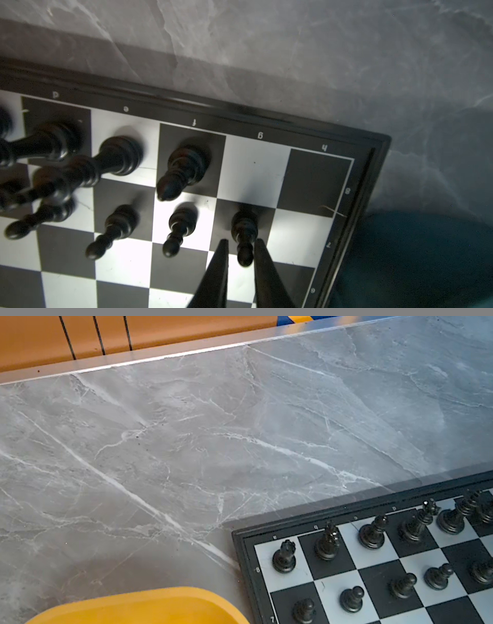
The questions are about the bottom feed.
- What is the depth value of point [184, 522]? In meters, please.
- It's roughly 0.341 m from the lens.
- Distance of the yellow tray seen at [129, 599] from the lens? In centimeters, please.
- Around 23.6 cm.
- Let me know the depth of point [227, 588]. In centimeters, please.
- Maybe 31.2 cm.
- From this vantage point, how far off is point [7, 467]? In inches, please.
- Point [7, 467] sits about 14.0 in away.
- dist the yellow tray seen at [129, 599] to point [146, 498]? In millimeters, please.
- 126 mm
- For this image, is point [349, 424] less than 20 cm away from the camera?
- No
